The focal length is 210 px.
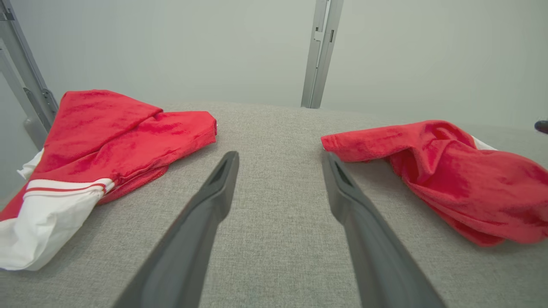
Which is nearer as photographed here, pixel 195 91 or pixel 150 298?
pixel 150 298

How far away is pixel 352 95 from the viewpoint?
0.744m

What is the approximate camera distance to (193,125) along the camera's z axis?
0.289 metres

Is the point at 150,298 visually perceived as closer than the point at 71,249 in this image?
Yes

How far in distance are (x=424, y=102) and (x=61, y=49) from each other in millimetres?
1281

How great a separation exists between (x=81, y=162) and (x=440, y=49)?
0.918 meters

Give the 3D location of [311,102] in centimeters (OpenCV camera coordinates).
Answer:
(13.6, -16.5, 76.3)

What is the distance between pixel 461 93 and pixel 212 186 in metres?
0.969

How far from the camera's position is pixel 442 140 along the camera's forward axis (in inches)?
9.02

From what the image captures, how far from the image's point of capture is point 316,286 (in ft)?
0.548

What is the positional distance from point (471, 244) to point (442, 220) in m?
0.032

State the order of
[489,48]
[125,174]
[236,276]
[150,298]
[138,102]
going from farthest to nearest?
[489,48]
[138,102]
[125,174]
[236,276]
[150,298]

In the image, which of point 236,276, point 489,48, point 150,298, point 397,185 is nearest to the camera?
point 150,298

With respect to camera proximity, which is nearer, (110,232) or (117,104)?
(110,232)

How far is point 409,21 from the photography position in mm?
610

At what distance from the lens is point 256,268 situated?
175 millimetres

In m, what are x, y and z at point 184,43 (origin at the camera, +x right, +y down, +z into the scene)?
(-0.283, -0.333, 0.660)

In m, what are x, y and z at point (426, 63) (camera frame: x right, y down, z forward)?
(0.503, -0.279, 0.676)

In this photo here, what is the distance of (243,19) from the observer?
62.0 centimetres

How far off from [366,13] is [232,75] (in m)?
0.452

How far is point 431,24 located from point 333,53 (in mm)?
299

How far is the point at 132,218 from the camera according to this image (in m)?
0.201

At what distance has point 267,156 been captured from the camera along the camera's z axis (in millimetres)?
287
